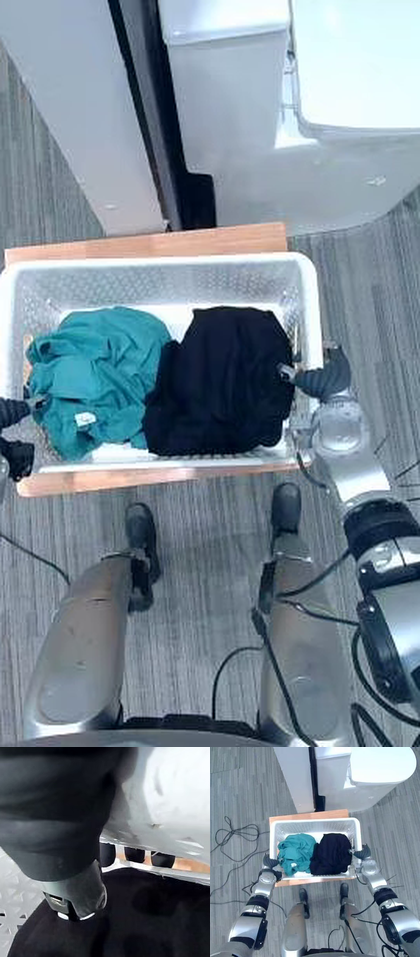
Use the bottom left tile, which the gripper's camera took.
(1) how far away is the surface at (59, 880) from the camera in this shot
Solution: About 3.0 inches
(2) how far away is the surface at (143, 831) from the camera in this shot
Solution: About 3.0 inches
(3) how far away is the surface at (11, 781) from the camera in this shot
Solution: About 2.0 inches
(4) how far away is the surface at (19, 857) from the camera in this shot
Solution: About 2.8 inches
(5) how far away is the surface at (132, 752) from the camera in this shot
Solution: About 2.2 inches
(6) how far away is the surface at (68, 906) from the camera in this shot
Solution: About 3.4 inches
